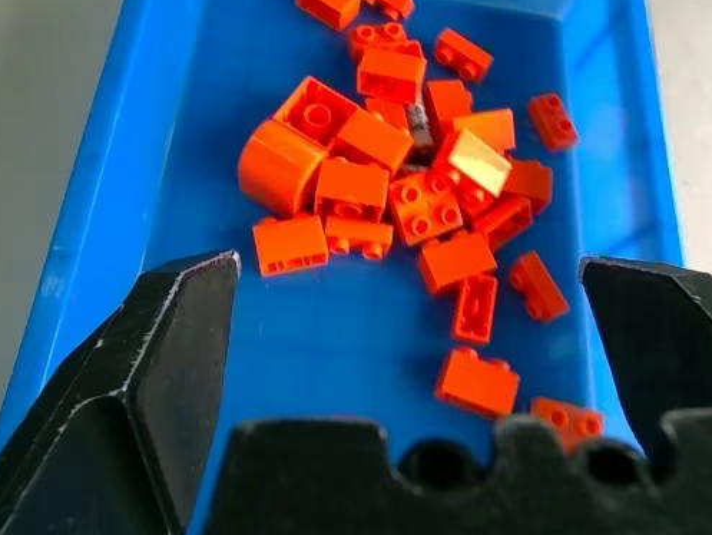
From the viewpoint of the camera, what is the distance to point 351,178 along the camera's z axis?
0.24 m

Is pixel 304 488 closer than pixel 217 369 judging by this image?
Yes

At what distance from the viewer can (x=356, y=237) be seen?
24.1 cm

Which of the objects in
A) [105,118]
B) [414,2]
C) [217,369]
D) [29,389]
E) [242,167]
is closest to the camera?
[217,369]

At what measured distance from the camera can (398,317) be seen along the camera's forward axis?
23.9 centimetres

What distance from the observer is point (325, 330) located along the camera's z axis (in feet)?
0.77

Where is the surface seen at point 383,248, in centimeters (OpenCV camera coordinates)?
(1.2, -0.8, 24.7)

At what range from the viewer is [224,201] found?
25.1 cm

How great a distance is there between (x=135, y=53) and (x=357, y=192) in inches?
3.91

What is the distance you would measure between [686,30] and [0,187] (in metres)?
0.38

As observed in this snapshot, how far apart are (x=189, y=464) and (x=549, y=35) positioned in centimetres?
31.1

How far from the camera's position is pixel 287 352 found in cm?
22.8

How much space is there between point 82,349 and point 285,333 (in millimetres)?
167

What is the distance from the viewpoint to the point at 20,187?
24.5 centimetres

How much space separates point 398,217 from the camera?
24.7 cm

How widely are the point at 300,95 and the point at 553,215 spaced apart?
132 mm

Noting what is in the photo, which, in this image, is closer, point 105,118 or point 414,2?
point 105,118

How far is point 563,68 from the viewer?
0.30 metres

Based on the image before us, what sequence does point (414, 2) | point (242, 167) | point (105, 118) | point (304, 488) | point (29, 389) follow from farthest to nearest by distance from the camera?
point (414, 2) > point (242, 167) > point (105, 118) > point (29, 389) > point (304, 488)

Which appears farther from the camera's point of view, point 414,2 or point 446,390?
point 414,2

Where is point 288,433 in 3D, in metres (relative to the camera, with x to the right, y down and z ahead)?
(-0.006, 0.015, 0.053)

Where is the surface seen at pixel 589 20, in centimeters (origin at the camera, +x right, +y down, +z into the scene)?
(12.1, -12.8, 28.5)
